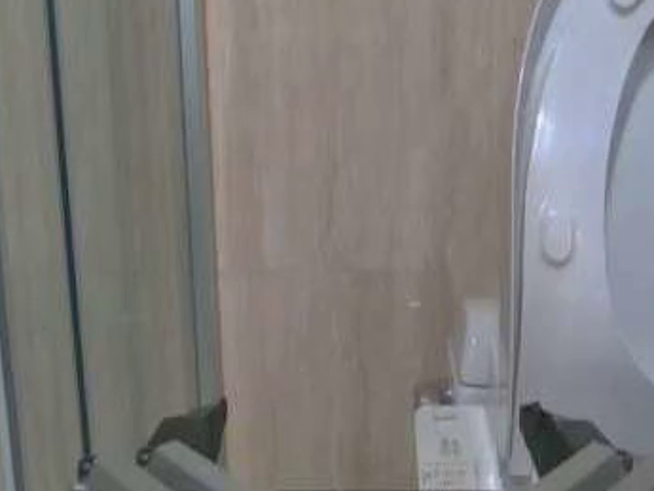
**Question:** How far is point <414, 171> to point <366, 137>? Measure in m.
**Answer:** 0.084 m

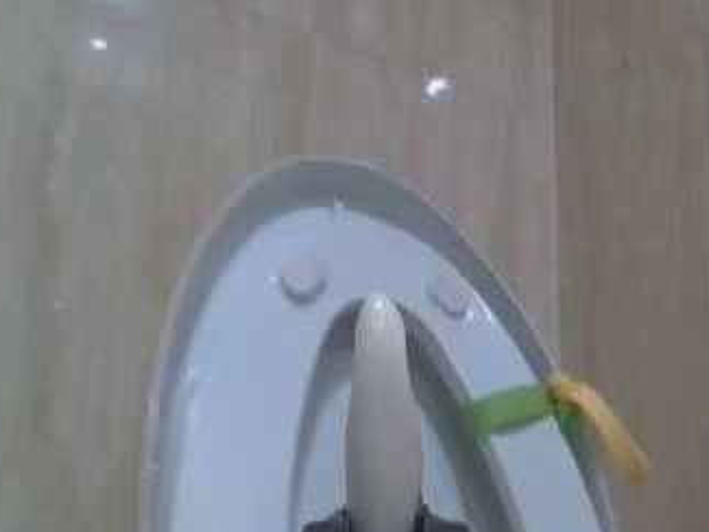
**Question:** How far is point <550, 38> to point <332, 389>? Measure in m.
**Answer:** 0.751 m

